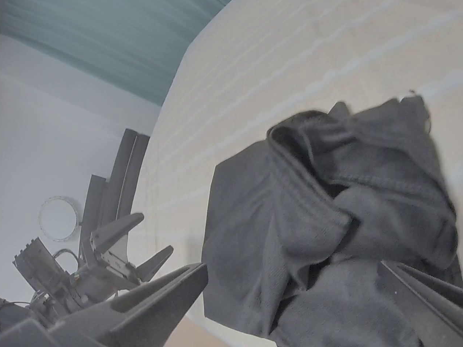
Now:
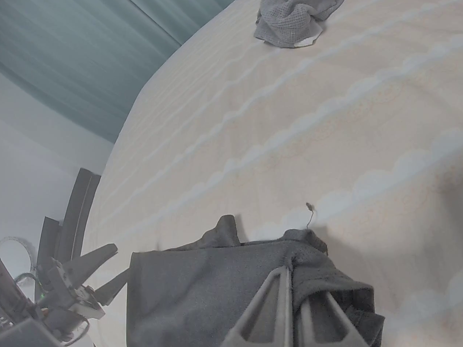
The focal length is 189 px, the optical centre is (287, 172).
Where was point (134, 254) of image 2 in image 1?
[218, 166]
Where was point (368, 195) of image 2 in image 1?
[454, 83]
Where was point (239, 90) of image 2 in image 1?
[325, 23]
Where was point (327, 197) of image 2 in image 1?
[424, 85]
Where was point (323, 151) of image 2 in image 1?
[416, 58]
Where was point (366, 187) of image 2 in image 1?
[452, 78]
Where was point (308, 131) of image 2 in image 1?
[401, 46]
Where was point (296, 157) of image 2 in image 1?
[394, 63]
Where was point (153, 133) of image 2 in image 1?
[222, 73]
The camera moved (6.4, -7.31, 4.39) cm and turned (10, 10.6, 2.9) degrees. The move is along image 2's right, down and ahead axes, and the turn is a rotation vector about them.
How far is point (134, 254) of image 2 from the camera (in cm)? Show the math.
Same point in image 1: (218, 166)
Lens distortion: too large to triangulate
Depth ≈ 21.1 cm
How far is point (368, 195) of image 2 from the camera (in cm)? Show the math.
Same point in image 1: (454, 83)
Lens distortion: too large to triangulate
Depth ≈ 11.3 cm
